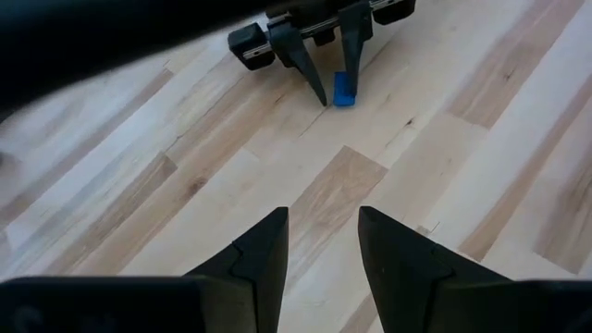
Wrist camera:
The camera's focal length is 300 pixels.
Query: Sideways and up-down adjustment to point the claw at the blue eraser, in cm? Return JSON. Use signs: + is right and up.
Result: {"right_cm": 3.3, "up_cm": 2.0}
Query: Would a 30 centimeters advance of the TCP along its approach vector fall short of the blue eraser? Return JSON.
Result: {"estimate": false}
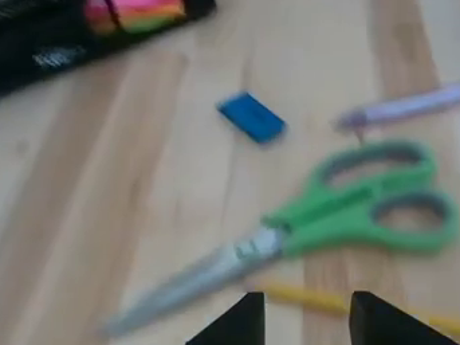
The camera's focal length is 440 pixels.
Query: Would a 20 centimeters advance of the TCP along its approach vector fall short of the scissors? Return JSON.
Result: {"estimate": false}
